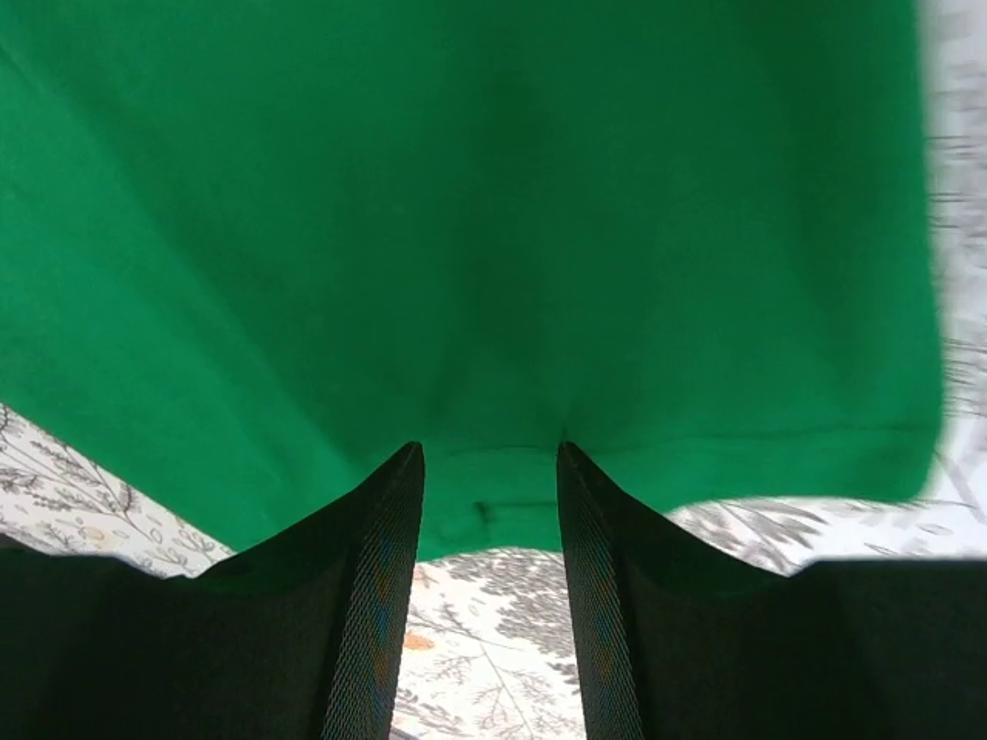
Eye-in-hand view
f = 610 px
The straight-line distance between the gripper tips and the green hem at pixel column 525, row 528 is 59 millimetres.
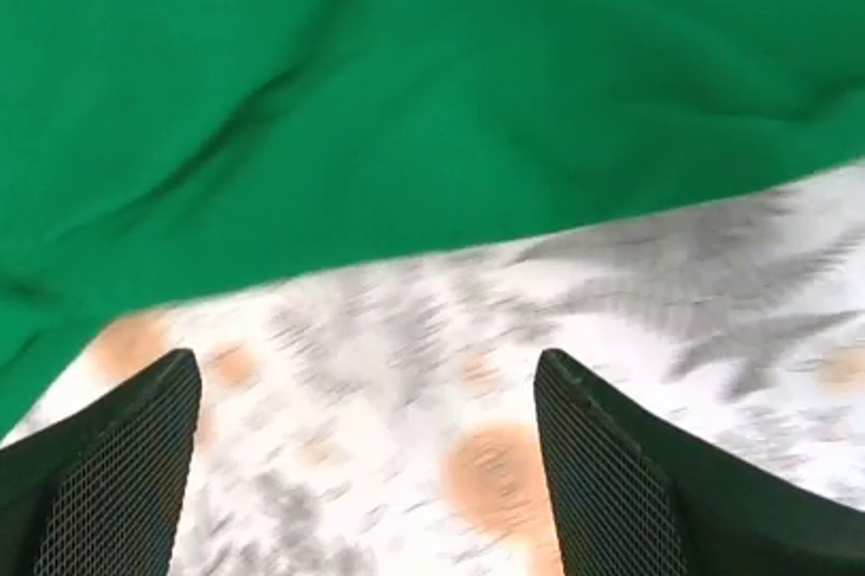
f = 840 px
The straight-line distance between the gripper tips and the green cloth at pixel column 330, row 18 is 174 millimetres.
